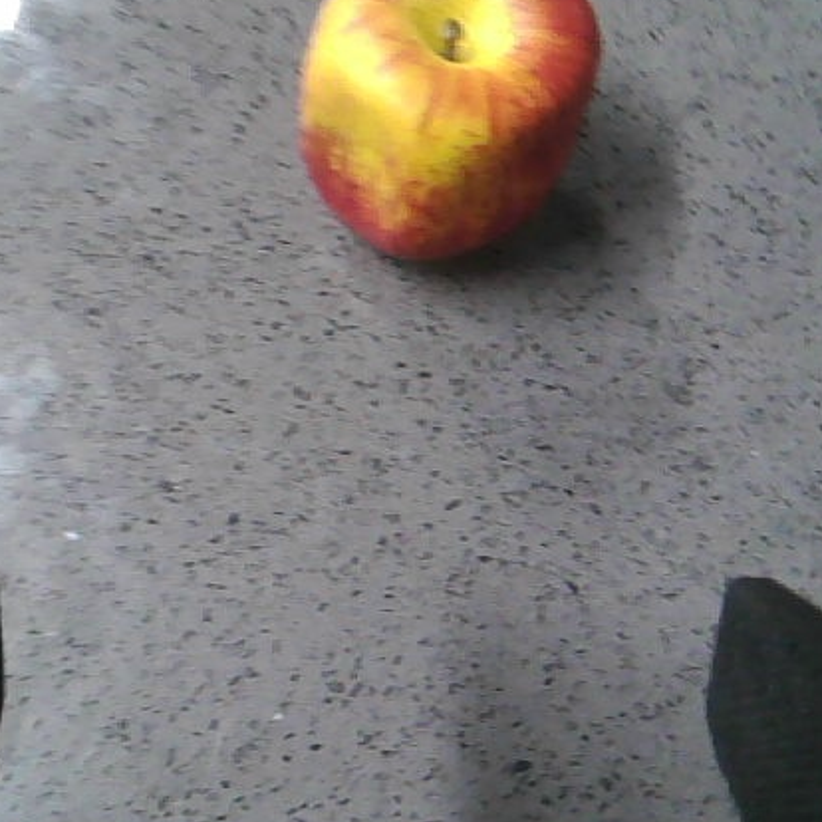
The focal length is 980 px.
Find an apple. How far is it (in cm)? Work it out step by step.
Pixel: (451, 64)
Edge pixels: (300, 107), (586, 107)
Size in pixels = 586 - 300 = 286 px
True size ~ 6.7 cm
Distance from the camera = focal length * true size / size in pixels = 980 * 6.7 / 286 = 23.0 cm
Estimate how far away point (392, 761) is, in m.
0.233
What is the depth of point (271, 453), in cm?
25.6
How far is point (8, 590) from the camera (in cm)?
24.6
